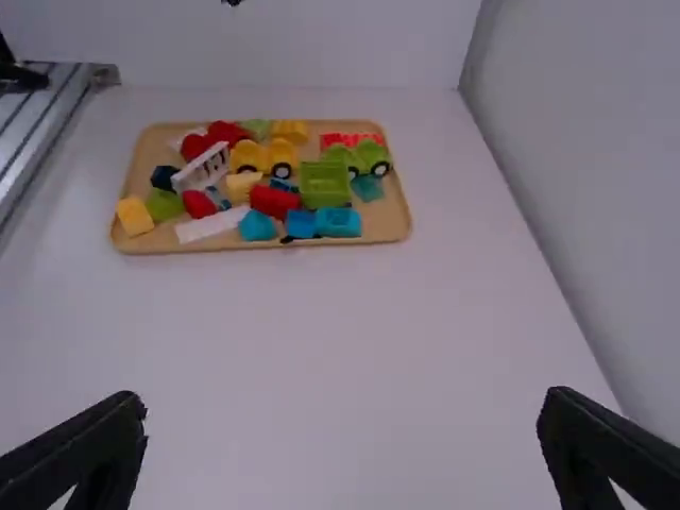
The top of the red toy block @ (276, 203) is 0.036 metres above the table.
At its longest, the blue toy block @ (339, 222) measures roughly 0.056 metres.
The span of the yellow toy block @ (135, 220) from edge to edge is 0.033 metres.
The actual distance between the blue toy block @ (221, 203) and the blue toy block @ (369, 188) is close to 0.202 metres.
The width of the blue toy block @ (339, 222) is 0.040 metres.
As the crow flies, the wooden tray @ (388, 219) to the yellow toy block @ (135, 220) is 0.318 metres.
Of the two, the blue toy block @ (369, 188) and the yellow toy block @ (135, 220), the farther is the blue toy block.
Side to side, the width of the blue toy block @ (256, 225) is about 0.042 metres.
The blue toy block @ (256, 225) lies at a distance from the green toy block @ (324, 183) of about 0.114 metres.
